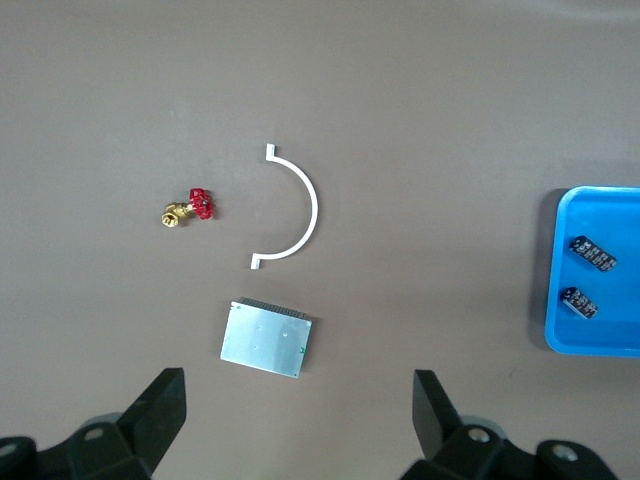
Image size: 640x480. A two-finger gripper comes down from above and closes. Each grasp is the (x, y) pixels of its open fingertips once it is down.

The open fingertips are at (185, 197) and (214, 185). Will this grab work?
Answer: Yes

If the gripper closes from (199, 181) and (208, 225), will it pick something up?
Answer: Yes

